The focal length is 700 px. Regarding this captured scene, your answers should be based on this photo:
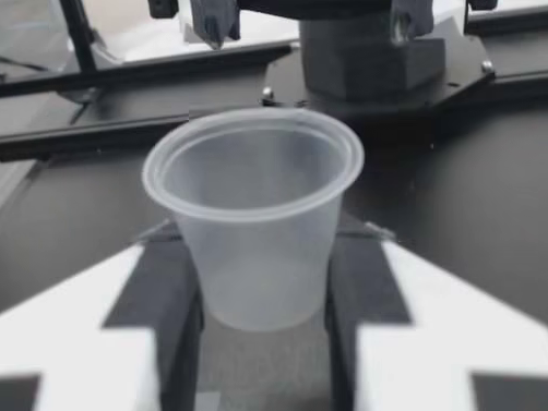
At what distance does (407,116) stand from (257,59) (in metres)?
0.27

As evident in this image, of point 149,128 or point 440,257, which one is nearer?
point 440,257

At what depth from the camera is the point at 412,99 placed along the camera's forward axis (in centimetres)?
56.6

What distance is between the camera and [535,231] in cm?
43.2

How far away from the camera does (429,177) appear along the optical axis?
1.680 ft

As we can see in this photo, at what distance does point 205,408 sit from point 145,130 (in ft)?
1.21

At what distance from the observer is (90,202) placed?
0.57m

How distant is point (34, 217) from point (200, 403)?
0.28 metres

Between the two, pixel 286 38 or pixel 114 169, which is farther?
pixel 286 38

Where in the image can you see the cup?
(253, 226)

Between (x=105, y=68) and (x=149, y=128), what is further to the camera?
(x=105, y=68)

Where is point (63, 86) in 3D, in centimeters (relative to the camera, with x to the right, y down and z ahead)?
(-25.3, -14.4, 83.9)

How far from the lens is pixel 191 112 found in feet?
2.18

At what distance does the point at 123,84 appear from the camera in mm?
818

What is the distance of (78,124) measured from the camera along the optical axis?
736 mm

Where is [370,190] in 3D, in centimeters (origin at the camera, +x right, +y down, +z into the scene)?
(7.0, -1.1, 51.1)

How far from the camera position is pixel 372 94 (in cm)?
58.4

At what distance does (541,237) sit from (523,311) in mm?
72
